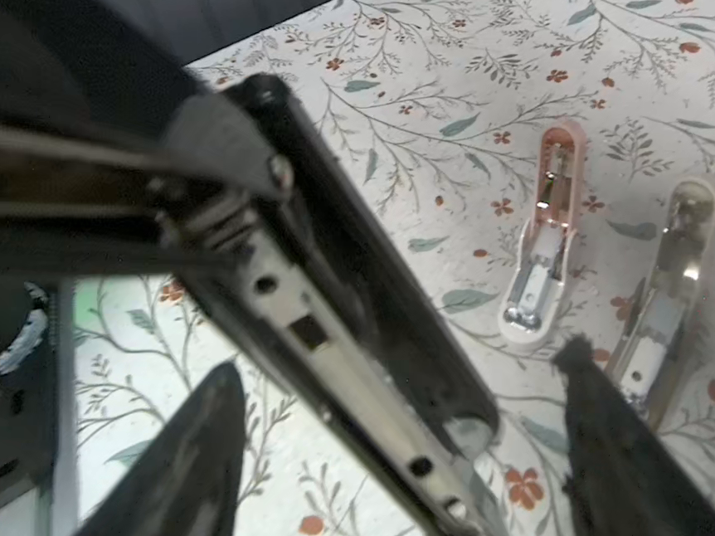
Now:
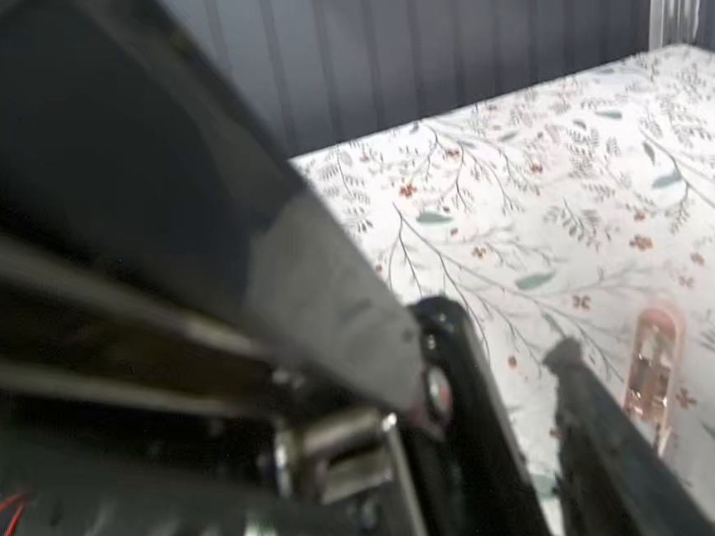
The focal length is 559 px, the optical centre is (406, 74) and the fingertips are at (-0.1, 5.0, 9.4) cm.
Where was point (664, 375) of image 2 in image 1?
[568, 185]
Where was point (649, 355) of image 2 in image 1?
[556, 170]
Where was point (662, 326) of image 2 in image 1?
[562, 142]
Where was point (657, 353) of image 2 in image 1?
[562, 167]
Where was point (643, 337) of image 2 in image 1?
[549, 155]
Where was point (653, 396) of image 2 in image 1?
[560, 205]
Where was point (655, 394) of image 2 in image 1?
[562, 203]
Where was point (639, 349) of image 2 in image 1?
[547, 167]
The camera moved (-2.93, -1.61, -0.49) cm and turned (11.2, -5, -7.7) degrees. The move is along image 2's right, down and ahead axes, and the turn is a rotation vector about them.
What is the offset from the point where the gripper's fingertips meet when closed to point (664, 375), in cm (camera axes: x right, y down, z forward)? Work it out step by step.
Match in image 1: (568, 185)
Lens distortion: small
Without the rotation = (568, 185) rotated by (-11.2, 5, 7.7) degrees = (609, 337)
Disparity in x = 609 − 664 = -55 px
Pixels from centre = 609 − 406 = 203 px
Depth = (focal length × move right − pixels from centre × move ahead) / disparity = (559 × (-2.93) − 203 × (-0.49)) / (-55) = (-1637.87 − (-99.47)) / (-55) = -1538.4 / (-55) = 28.0 cm
Right of the camera ≈ 13.0 cm
Down from the camera ≈ 14.2 cm
Offset = (right, down, depth) − fingertips = (13.0, 14.2, 28.0) − (-0.1, 5.0, 9.4) = (13.1, 9.2, 18.6) cm
Would closing now pinch that exact spot? no
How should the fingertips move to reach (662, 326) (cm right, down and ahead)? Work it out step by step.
Match in image 1: (562, 142)
Lens distortion: small
Without the rotation = (562, 142) rotated by (-11.2, 5, 7.7) degrees = (606, 286)
Disparity in x = 606 − 662 = -56 px
Pixels from centre = 606 − 406 = 200 px
Depth = (focal length × move right − pixels from centre × move ahead) / disparity = (559 × (-2.93) − 200 × (-0.49)) / (-56) = (-1637.87 − (-98)) / (-56) = -1539.87 / (-56) = 27.5 cm
Right of the camera ≈ 12.7 cm
Down from the camera ≈ 11.6 cm
Offset = (right, down, depth) − fingertips = (12.7, 11.6, 27.5) − (-0.1, 5.0, 9.4) = (12.8, 6.6, 18.1) cm
Would closing now pinch that exact spot? no
